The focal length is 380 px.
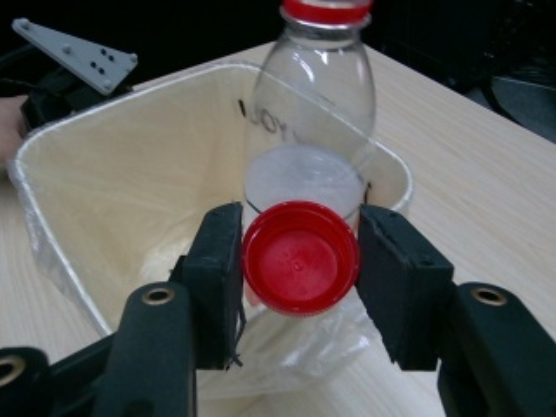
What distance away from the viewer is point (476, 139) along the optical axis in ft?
1.469

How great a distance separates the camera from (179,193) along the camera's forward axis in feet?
0.965

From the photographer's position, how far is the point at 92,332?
0.894ft

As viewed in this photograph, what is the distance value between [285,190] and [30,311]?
0.240 m

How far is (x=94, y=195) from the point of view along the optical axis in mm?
238

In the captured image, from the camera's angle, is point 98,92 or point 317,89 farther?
point 98,92

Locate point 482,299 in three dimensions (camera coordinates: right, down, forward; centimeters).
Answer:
(3.6, 1.6, 6.8)

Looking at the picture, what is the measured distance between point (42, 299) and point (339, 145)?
0.875ft

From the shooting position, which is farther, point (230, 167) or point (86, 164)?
point (230, 167)

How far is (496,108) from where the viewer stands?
1622mm

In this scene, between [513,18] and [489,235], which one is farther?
[513,18]

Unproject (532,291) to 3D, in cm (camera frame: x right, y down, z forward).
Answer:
(20.9, 6.8, 31.4)

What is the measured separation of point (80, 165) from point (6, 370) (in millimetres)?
190

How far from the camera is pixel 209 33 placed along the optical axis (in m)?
0.764

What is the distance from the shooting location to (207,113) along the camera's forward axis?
0.872ft

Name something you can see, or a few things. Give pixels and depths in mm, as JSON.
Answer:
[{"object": "bin", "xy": [73, 186], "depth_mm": 221}, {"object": "red cap", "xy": [301, 258], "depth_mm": 97}]

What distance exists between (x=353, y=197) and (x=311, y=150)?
0.119 feet

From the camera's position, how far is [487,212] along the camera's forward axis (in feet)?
1.217
